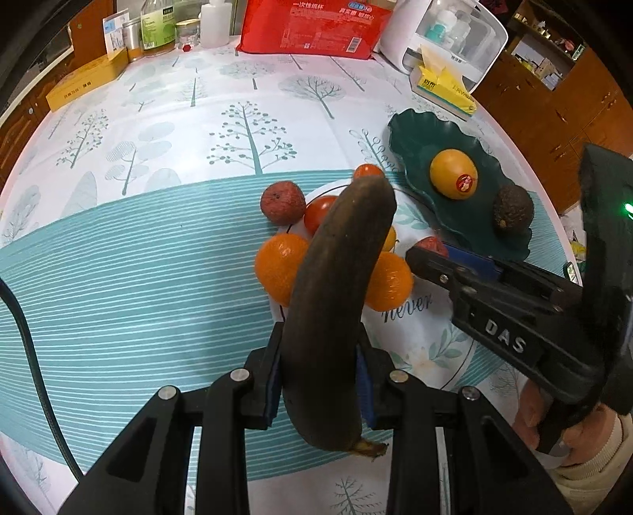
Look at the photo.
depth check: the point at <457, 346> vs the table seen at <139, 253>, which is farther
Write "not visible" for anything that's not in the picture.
The point at <457, 346>

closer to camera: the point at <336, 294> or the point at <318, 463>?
The point at <336, 294>

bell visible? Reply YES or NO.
NO

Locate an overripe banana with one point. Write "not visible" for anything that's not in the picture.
<336, 309>

